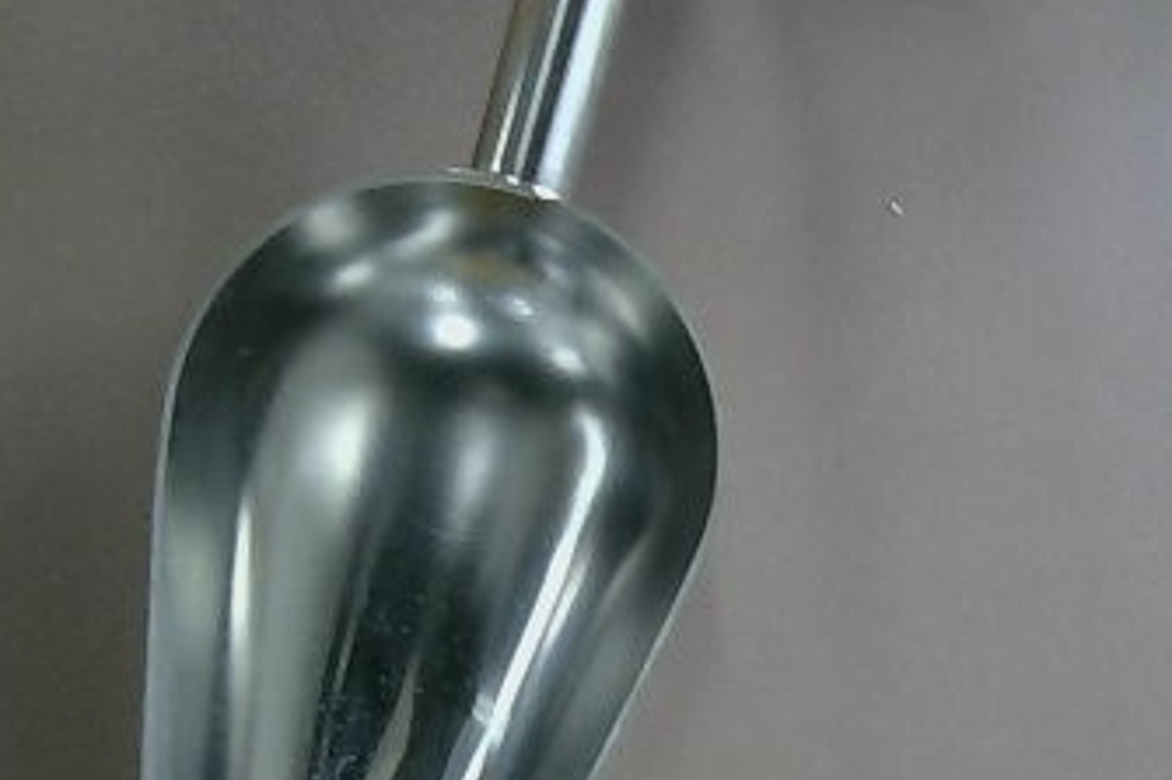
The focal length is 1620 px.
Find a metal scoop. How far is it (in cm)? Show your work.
Position in the image: (439, 459)
Edge pixels: (188, 342), (709, 400)
Span in pixels = sqrt((709 - 188)^2 + (400 - 342)^2) = 524 px
True span: about 9.1 cm
Depth = focal length * true span / span in pixels = 1620 * 9.1 / 524 = 28.1 cm
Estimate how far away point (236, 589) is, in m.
0.290
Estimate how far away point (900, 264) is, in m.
0.338
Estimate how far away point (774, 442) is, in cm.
33.3
